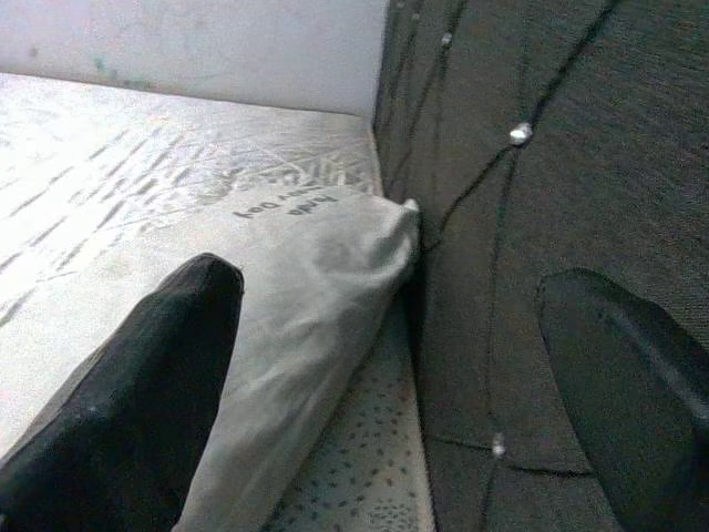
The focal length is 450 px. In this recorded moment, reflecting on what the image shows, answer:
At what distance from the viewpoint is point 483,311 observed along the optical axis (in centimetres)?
36.5

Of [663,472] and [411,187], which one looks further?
[411,187]

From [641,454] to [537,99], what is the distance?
29.0 cm

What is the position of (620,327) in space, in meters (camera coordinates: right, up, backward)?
(0.043, -0.011, -0.073)

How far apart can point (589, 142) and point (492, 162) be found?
0.446 feet

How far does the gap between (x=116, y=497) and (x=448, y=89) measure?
56.5cm

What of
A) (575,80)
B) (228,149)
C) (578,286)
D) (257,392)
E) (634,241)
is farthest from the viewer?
(228,149)

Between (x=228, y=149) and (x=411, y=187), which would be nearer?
(x=411, y=187)

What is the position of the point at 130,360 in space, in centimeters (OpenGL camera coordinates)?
(-3.1, -1.3, -6.1)

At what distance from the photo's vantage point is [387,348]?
22.96 inches

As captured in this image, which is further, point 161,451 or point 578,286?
point 578,286

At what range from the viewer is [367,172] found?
1064 mm

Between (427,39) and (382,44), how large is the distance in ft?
2.041

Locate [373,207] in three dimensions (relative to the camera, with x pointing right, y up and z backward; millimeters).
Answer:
(26, 73, -607)

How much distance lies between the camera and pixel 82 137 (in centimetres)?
103.3

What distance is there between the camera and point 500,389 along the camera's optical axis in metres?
0.319

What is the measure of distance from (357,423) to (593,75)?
1.296 feet

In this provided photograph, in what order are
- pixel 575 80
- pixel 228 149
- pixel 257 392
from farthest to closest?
1. pixel 228 149
2. pixel 257 392
3. pixel 575 80

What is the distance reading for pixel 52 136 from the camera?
102.0cm

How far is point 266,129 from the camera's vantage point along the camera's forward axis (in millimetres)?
1225

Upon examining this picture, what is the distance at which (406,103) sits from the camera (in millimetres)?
822

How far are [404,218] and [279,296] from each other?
0.808 ft

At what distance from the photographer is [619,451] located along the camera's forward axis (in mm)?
74
